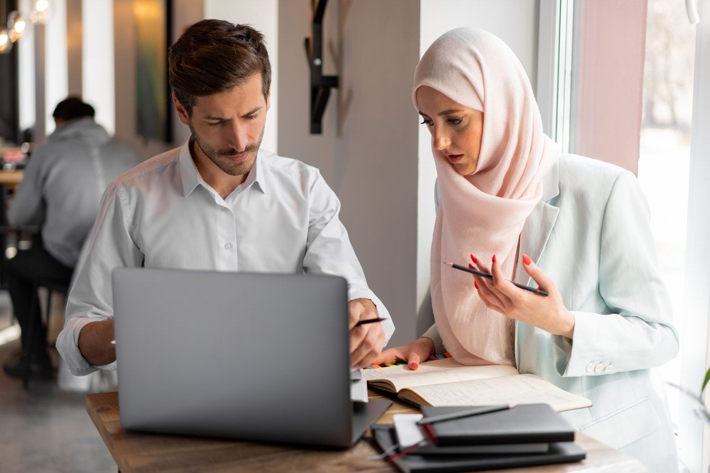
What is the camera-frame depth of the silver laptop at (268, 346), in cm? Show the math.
Opposite edges: (118, 393), (388, 403)
True size across the view ≈ 38.5 cm
Apparent size = √((388 - 118)² + (403 - 393)²) = 270 px
Focal length ≈ 750 px
Distance = focal length · true size / apparent size = 750 · 38.5 / 270 = 106.9 cm
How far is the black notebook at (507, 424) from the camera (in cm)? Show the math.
Opposite edges: (424, 428), (569, 424)
True size across the view ≈ 19.7 cm
Apparent size = √((569 - 424)² + (428 - 424)²) = 145 px
Distance = focal length · true size / apparent size = 750 · 19.7 / 145 = 101.9 cm
